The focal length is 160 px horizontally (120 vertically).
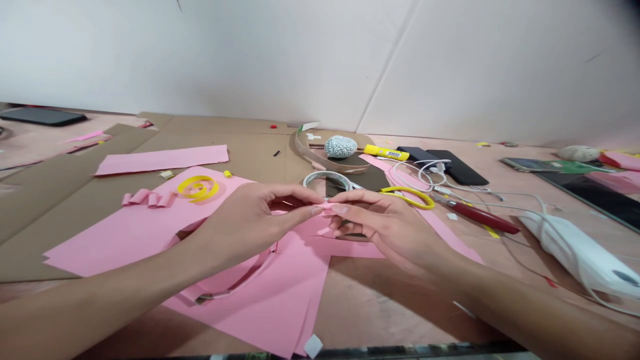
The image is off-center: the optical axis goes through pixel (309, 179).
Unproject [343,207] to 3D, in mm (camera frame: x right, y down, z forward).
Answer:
(40, 43, 184)

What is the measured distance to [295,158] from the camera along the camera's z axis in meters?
0.365

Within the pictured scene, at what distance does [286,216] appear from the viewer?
15.6 centimetres

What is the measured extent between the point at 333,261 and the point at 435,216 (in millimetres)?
224

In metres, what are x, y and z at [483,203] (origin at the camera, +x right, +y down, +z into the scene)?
(0.378, 0.068, 0.344)

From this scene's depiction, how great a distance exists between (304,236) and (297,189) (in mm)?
112

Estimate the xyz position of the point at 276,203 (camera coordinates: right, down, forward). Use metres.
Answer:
(-0.043, 0.043, 0.207)

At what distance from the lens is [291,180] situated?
12.61 inches

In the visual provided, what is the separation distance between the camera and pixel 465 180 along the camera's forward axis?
38.7 centimetres

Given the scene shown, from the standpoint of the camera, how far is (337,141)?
364 mm

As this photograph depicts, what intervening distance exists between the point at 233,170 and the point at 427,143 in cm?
63.3

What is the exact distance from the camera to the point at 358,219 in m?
0.168

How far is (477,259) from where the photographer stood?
23.7 centimetres

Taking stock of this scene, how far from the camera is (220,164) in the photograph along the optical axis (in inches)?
12.67

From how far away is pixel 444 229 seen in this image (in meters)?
0.272

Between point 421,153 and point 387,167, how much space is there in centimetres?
12.8
